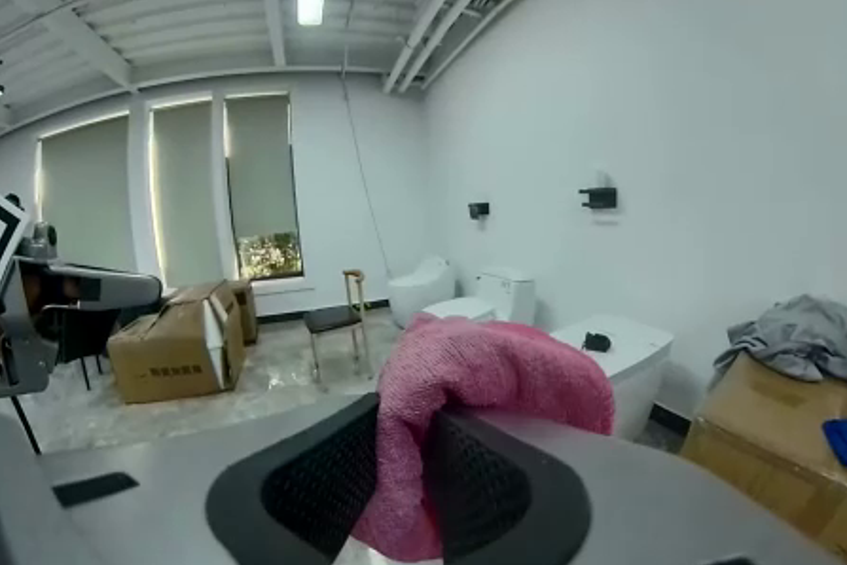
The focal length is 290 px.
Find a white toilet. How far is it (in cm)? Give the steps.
Location: (432, 283)
Endpoints: (391, 308), (451, 269)
Size in the image = sqrt((451 - 391)**2 + (308 - 269)**2) = 72 px
Physical size ~ 66.7 cm
Depth = focal length * physical size / size in the image = 290 * 66.7 / 72 = 268.7 cm
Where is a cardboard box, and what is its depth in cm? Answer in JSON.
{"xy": [184, 349], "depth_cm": 147.0}
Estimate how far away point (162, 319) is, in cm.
145.2
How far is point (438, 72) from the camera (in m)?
2.599
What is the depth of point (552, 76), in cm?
138.0
